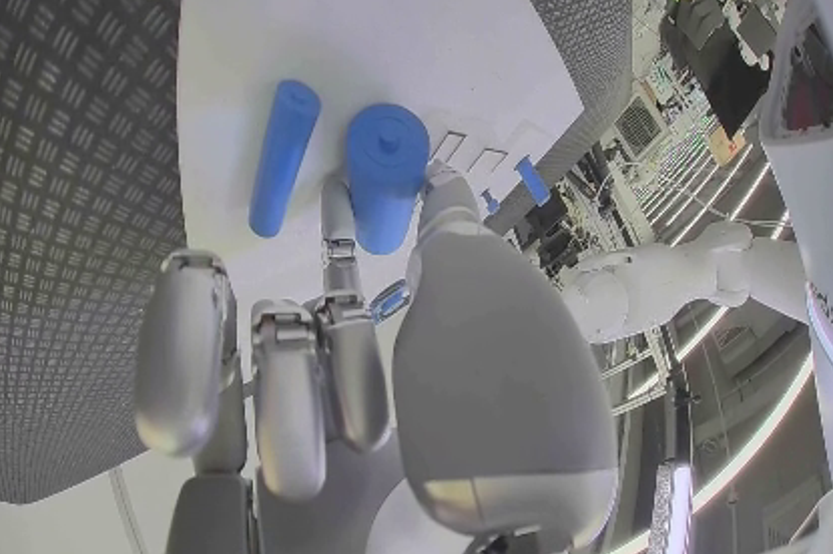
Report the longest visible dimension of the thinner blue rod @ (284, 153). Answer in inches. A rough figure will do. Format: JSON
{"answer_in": 2}
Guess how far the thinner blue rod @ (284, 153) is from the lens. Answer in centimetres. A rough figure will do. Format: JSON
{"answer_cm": 8}
